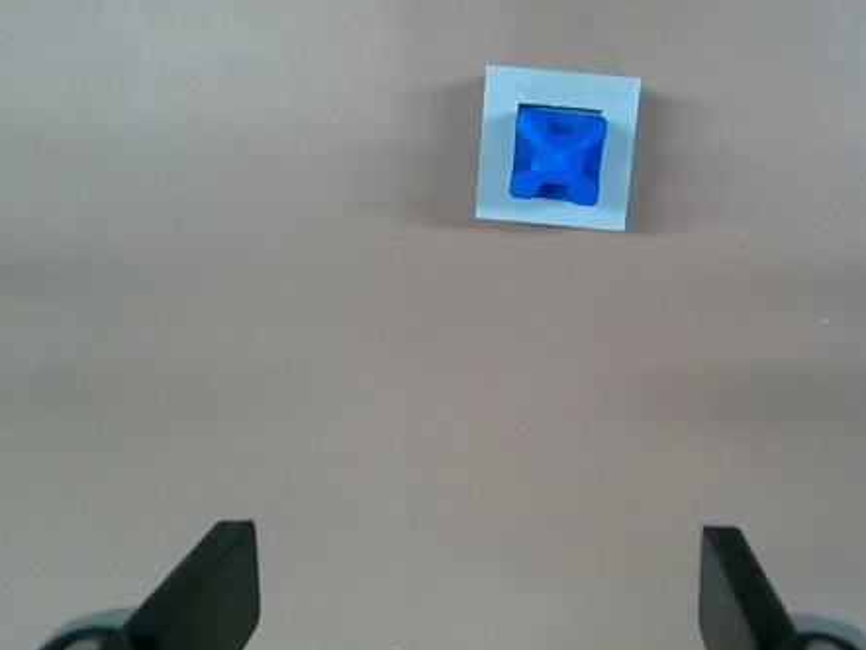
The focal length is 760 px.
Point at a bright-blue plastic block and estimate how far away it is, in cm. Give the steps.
Location: (559, 128)
Edges: (549, 224), (564, 72)
Size in the image = √((564 - 549)² + (224 - 72)²) = 153 px
Real size ≈ 9.0 cm
Depth = focal length × real size / size in the image = 760 × 9.0 / 153 = 44.7 cm
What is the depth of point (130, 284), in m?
0.548
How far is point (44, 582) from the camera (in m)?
0.597
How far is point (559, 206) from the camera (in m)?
0.458
